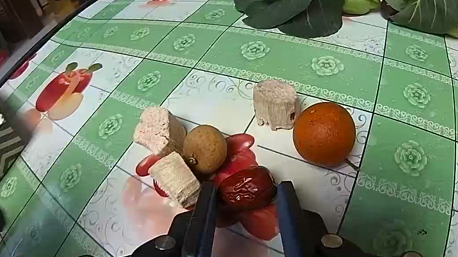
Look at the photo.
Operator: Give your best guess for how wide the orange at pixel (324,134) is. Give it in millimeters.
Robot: 31 millimeters
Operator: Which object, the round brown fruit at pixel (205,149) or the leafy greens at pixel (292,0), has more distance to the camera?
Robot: the leafy greens
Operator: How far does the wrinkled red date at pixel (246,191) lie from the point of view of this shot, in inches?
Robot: 4.6 inches
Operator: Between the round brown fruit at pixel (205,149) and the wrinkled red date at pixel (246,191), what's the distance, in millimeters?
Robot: 31 millimeters
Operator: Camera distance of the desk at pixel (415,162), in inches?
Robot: 5.0 inches
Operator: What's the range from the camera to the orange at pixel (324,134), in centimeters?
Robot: 11.9 centimeters
